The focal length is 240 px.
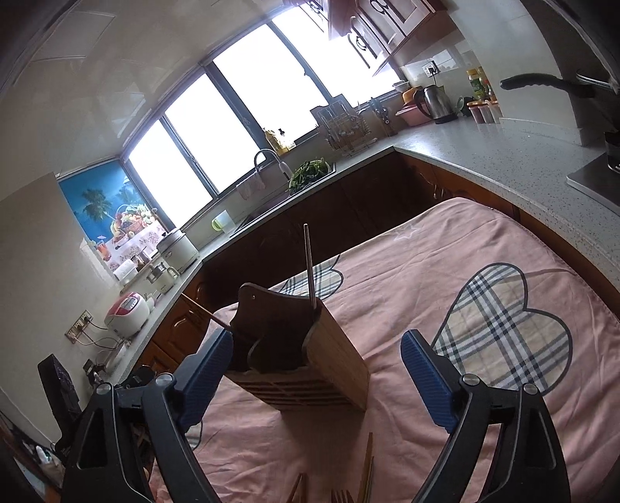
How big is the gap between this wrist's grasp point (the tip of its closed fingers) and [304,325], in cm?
12.7

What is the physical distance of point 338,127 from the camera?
1.371m

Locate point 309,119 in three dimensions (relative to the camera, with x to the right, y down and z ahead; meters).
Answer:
(-0.044, -1.178, 1.666)

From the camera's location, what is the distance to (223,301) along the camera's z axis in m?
1.572

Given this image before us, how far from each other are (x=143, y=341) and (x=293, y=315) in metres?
1.094

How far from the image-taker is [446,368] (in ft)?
0.259

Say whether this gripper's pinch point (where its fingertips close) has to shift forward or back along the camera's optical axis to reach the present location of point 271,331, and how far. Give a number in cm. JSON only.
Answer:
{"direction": "forward", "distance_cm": 12.9}

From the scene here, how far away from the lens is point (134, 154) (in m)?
1.797

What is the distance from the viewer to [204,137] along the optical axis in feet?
5.839

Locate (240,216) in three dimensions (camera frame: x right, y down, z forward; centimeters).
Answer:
(-63.4, -41.6, 192.8)

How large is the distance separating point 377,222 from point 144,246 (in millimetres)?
2016

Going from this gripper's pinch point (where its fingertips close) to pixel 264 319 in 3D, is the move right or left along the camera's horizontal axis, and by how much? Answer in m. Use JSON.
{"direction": "left", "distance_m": 0.059}

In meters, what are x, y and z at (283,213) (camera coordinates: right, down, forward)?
(-0.183, -0.296, 1.330)

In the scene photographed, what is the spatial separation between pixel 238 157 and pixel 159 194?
3.314ft

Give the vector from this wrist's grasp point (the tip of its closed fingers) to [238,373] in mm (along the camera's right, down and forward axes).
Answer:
(-93, 92, 125)

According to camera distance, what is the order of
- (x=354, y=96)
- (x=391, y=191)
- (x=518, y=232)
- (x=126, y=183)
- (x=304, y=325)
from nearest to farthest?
(x=304, y=325) → (x=518, y=232) → (x=391, y=191) → (x=354, y=96) → (x=126, y=183)

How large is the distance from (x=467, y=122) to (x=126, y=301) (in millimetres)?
1993

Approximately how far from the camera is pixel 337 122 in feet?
4.455

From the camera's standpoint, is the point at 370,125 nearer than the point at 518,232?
No

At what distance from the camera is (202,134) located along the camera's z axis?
175.8 cm

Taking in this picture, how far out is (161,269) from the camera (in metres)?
1.414

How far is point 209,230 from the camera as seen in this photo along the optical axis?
6.686ft

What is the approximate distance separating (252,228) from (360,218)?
2.093ft

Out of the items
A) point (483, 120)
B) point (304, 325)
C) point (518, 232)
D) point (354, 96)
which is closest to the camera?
point (304, 325)

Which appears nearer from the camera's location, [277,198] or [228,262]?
[228,262]

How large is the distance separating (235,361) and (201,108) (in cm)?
225.1

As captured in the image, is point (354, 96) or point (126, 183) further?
point (126, 183)
